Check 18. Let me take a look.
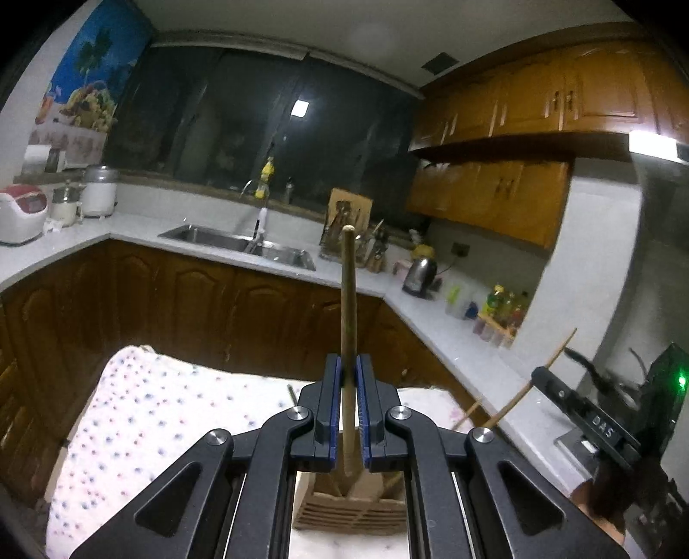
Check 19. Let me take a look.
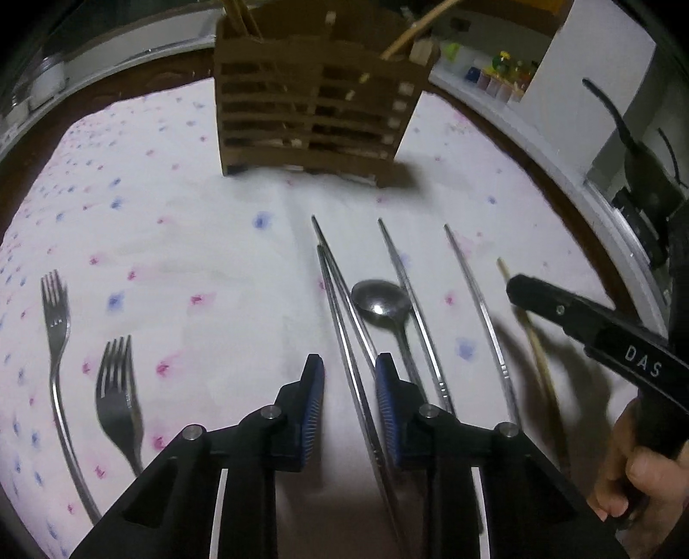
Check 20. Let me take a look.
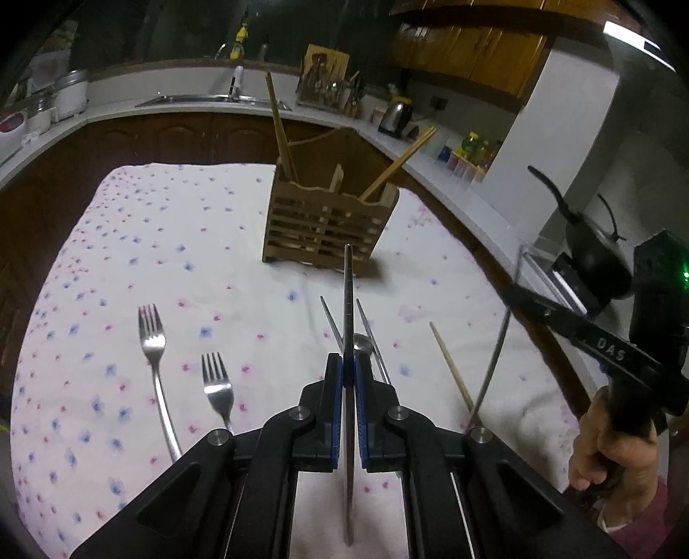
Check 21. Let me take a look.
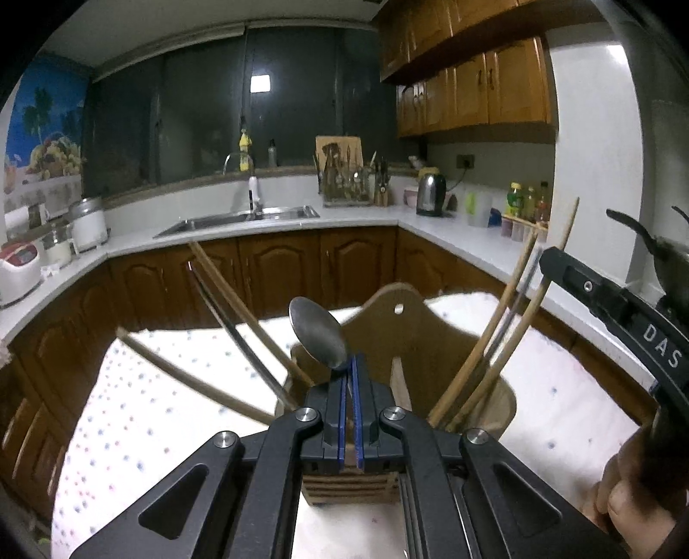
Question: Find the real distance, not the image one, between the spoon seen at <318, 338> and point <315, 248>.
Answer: approximately 1.074 metres

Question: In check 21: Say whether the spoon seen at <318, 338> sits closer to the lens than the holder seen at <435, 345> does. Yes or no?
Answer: yes

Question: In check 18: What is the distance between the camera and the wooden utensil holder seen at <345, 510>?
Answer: approximately 0.215 metres

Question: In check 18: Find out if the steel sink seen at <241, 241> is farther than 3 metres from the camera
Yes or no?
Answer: no

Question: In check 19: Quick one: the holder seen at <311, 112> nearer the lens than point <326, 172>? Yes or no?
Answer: yes

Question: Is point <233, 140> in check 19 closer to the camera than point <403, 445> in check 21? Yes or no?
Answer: no

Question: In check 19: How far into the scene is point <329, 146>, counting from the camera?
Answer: approximately 0.174 metres

